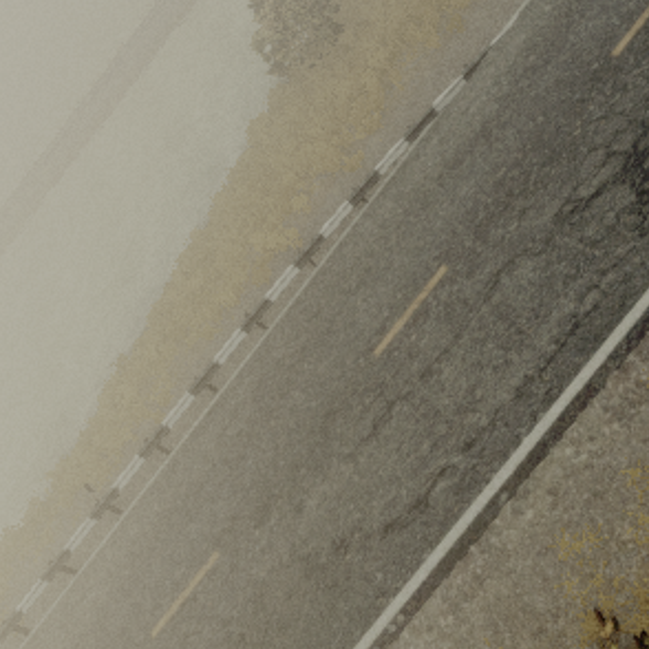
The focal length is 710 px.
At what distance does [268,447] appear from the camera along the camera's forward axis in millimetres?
15773

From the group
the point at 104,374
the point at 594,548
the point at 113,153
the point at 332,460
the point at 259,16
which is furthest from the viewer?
the point at 113,153

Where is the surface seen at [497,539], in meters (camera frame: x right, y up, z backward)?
(2.41, -2.99, -11.78)

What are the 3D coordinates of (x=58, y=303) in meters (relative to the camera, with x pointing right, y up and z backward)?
(-12.32, 0.99, -31.55)

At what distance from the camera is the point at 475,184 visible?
14926 mm

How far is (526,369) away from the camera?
12.4m

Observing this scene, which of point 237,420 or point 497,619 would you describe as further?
point 237,420

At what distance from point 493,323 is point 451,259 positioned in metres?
1.85

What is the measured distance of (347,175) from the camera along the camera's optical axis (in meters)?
18.8

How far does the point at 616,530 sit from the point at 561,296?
359 cm

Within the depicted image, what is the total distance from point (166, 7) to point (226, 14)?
8459mm

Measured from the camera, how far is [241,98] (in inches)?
1083

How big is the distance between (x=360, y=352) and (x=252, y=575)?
4677mm

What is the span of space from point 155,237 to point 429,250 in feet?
49.4

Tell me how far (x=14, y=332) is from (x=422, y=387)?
88.8ft

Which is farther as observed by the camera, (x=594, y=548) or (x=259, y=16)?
(x=259, y=16)

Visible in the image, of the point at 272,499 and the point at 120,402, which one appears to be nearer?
the point at 272,499

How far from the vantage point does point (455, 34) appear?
60.1 feet

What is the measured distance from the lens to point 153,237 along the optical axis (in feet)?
89.4

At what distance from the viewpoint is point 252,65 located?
28.3 metres

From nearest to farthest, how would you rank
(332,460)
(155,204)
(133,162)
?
(332,460) < (155,204) < (133,162)
